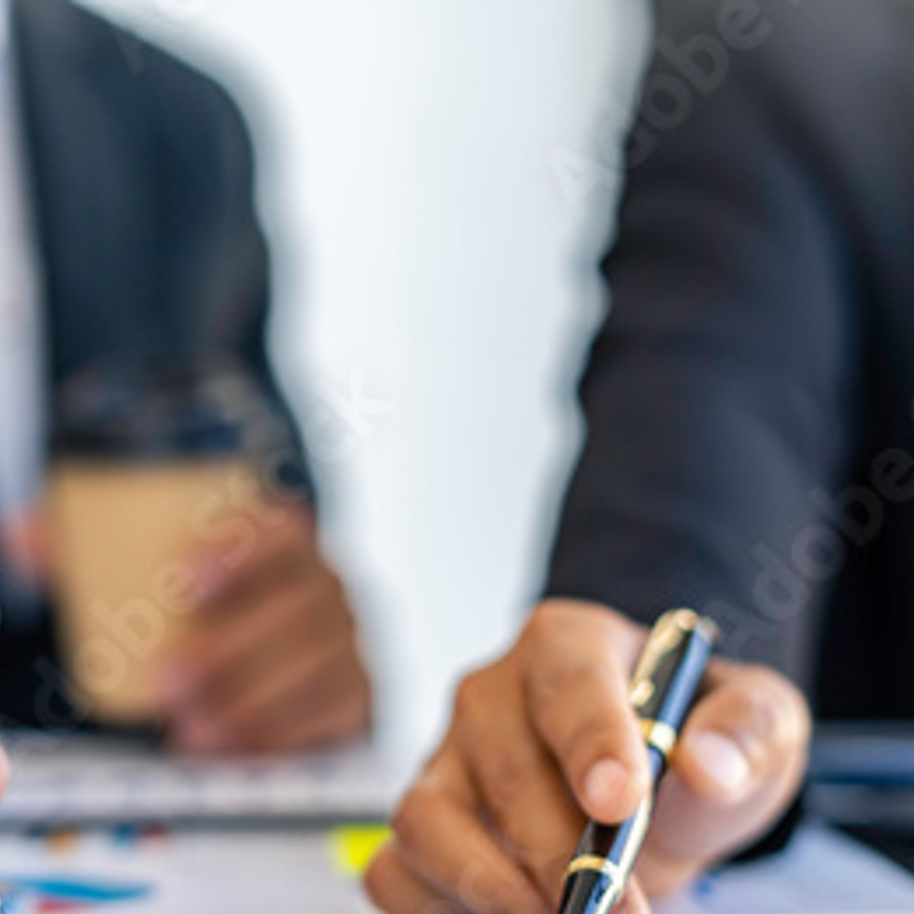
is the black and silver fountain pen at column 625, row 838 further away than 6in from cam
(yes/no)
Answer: Yes
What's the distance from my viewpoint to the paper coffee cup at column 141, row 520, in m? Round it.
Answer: 0.56m from the camera.
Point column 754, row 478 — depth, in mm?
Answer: I'd estimate 522mm.
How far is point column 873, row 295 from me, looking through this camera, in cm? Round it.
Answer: Close to 62cm.
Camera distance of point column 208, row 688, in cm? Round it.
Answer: Estimated at 63cm.
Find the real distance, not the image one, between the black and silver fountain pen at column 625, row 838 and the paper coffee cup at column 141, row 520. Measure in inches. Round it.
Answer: Around 9in.
